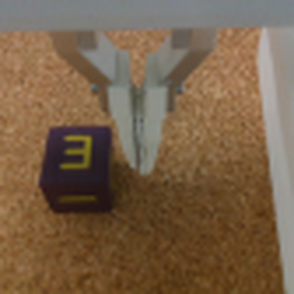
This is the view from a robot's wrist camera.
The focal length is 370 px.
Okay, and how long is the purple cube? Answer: 4.5 centimeters
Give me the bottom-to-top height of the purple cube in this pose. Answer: 3.4 centimeters
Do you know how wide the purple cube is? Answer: 3.1 centimeters
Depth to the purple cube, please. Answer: 18.3 centimeters
